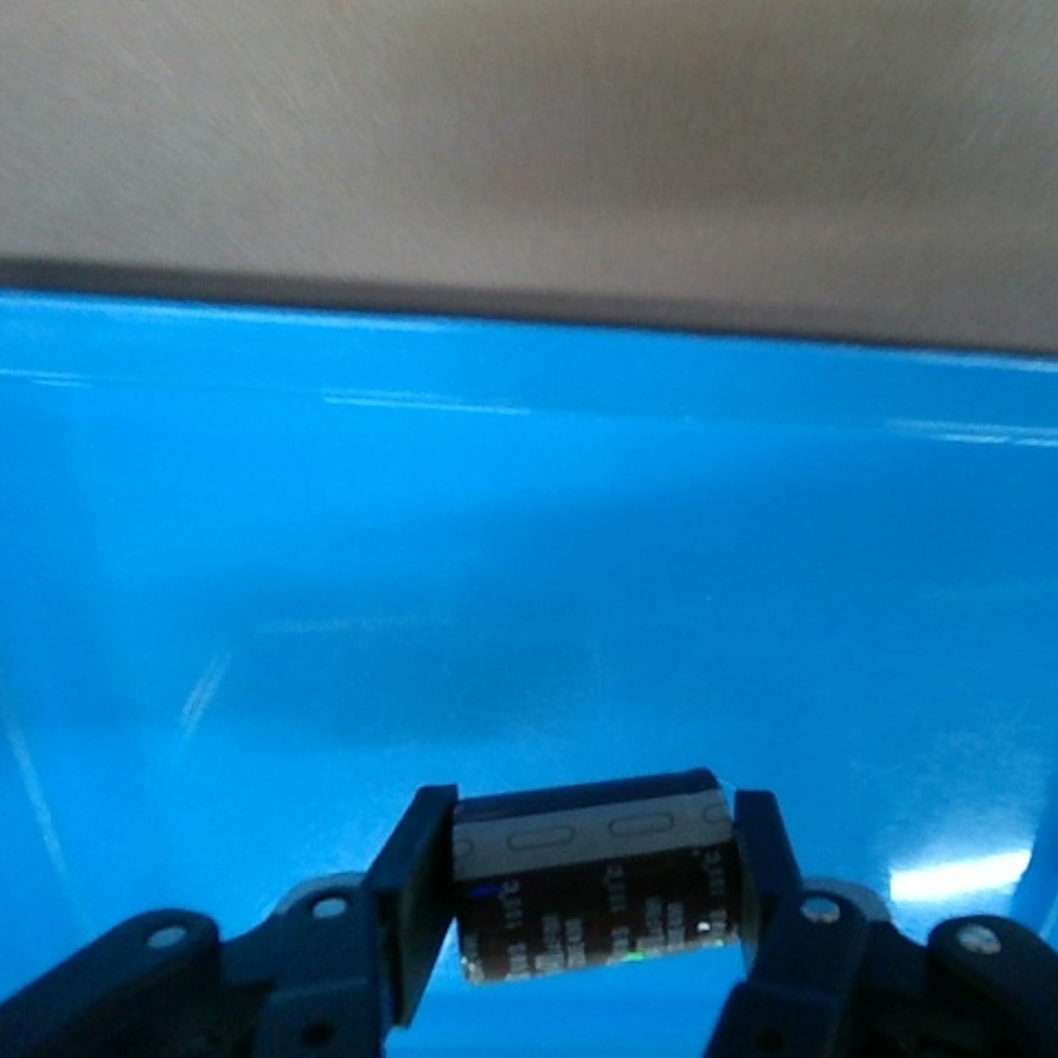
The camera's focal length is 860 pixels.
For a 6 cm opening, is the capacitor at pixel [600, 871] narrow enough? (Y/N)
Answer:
Y
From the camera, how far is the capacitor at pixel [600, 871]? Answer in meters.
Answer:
It's 0.136 m away.
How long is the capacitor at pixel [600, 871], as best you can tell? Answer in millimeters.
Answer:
46 mm, roughly.
